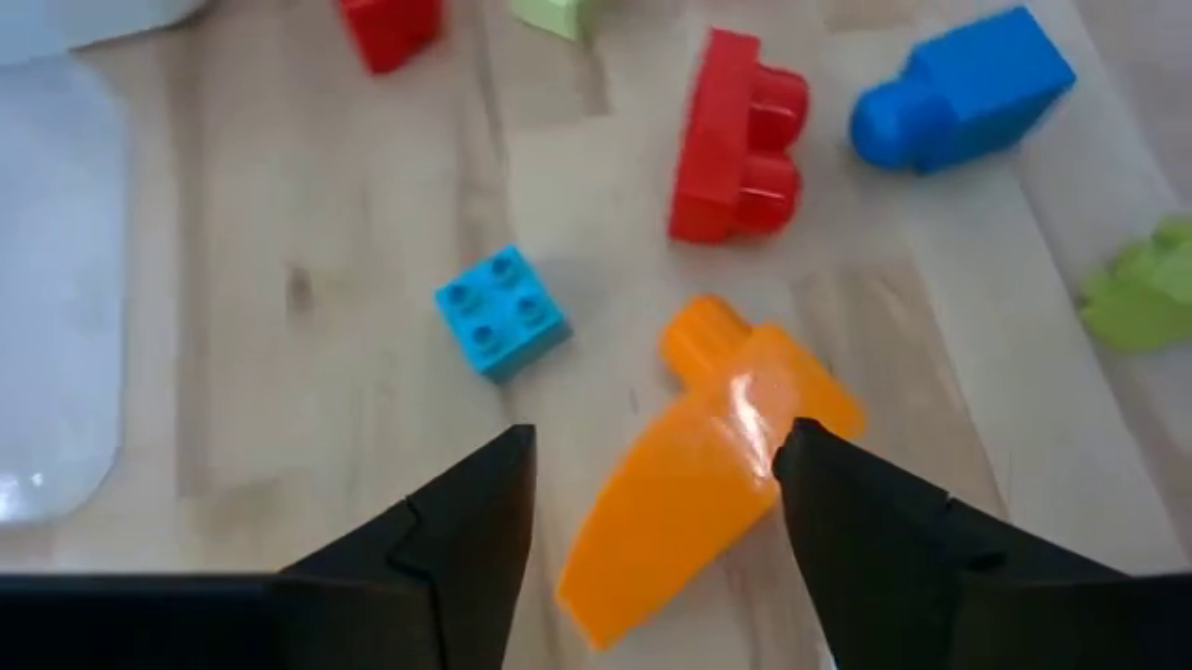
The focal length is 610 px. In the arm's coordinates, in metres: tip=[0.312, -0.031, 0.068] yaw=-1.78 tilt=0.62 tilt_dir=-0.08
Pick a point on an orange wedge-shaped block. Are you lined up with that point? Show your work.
Orange wedge-shaped block: at (717, 456)
Where the gripper would land, going straight down: (658, 465)
Gap right in the picture: about 0.016 m
Gap up in the picture: about 0.002 m
Picture right, in the arm's axes = (cos(yaw), sin(yaw)) = (cos(-1.78), sin(-1.78)) = (-0.208, -0.978)
Picture up, in the arm's axes = (-sin(yaw), cos(yaw)) = (0.978, -0.208)
Move = gap right * picture right + gap up * picture up = 0.016 * (-0.208, -0.978) + 0.002 * (0.978, -0.208) = (-0.001, -0.016) m
Target = tip + move = (0.312, -0.031) + (-0.001, -0.016) = (0.311, -0.047) m
Length of the move = sqrt((-0.001)^2 + (-0.016)^2) = 0.016 m
Lined up (within 0.02 m)? 0.016 < 0.02, so yes
